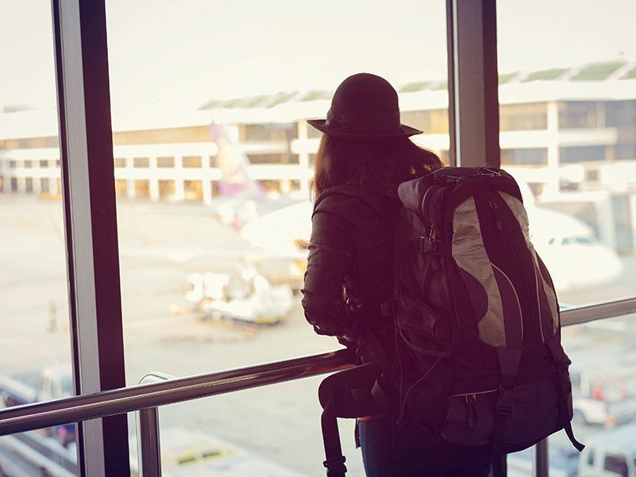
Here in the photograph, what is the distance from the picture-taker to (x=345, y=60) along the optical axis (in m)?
3.08

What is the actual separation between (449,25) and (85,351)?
1590 mm

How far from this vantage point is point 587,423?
744 centimetres

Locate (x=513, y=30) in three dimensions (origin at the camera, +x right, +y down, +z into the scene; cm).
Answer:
(76, -81, 280)

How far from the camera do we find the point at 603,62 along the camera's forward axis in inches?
170

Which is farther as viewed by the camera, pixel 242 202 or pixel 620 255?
pixel 620 255

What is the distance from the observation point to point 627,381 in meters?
8.29

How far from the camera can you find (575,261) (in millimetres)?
8363

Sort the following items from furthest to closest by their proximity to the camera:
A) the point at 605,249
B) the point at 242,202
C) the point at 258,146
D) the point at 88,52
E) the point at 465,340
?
the point at 605,249 > the point at 242,202 > the point at 258,146 > the point at 88,52 > the point at 465,340

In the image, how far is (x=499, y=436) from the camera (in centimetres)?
128

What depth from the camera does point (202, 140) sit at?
3.09 meters

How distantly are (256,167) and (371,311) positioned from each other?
5.81 feet

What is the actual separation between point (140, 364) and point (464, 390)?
5167mm

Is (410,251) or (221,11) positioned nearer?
(410,251)

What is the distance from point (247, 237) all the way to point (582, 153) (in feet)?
10.3

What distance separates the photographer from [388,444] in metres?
1.50

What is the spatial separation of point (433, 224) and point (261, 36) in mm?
2511

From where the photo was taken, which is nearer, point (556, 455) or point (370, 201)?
point (370, 201)

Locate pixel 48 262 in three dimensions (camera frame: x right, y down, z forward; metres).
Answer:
(-0.87, 0.08, 2.35)

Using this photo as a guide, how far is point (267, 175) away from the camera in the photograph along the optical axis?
3199 mm

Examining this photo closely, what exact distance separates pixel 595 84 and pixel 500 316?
13.6 feet

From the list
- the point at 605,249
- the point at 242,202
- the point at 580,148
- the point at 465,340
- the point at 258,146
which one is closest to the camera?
the point at 465,340

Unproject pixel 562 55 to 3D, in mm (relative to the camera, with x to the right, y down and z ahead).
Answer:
(1136, -852, 3347)
